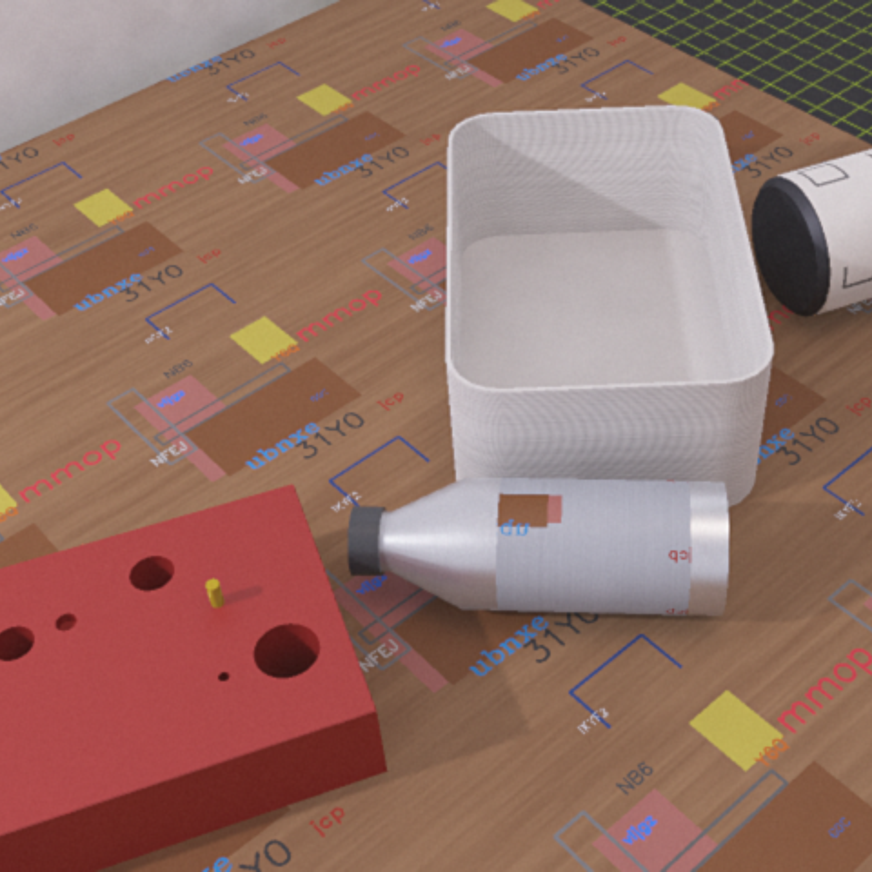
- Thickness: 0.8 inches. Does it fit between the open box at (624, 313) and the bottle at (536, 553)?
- no
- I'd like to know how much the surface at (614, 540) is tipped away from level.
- 35 deg
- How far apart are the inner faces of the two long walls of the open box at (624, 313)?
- 5.4 inches
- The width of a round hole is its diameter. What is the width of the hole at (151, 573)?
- 0.7 inches
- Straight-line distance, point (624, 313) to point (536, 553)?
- 8.3 inches
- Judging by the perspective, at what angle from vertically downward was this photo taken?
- 45 deg
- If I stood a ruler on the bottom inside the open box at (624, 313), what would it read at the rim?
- 3.1 inches
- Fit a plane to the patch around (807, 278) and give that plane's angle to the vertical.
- 0 deg
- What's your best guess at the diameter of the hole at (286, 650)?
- 1.0 inches
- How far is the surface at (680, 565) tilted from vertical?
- 35 deg
